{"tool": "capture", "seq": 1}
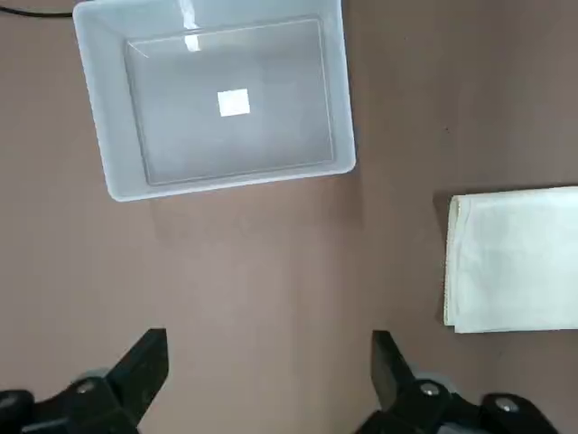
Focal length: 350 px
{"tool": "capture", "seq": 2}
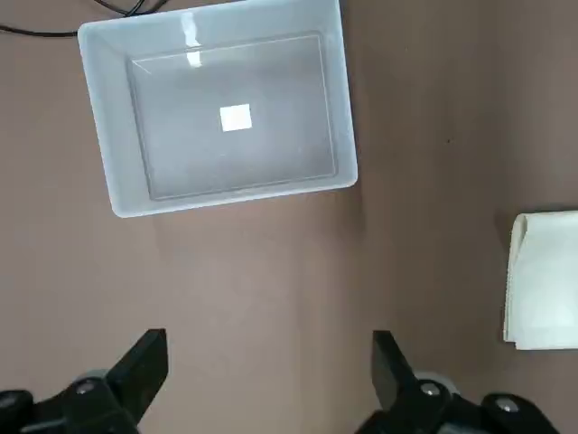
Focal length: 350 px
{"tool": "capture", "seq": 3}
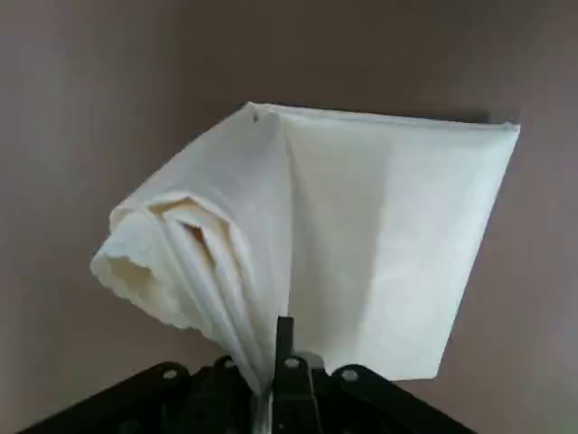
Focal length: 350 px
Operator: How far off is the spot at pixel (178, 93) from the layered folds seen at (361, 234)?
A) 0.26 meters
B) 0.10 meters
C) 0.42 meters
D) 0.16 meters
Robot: D
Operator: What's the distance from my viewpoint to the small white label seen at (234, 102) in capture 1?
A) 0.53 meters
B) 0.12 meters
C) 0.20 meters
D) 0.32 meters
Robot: A
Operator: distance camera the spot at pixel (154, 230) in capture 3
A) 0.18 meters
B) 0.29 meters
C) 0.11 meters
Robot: C
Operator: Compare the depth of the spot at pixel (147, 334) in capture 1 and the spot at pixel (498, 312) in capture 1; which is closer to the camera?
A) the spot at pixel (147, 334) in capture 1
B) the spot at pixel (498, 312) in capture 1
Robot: A
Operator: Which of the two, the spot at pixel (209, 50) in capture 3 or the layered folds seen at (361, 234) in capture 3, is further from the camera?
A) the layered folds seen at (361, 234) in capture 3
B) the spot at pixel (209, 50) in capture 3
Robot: A
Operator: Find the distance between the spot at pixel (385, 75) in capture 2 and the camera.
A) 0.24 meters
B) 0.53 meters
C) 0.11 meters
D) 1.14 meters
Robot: B
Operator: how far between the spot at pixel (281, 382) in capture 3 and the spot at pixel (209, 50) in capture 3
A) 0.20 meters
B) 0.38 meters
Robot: A
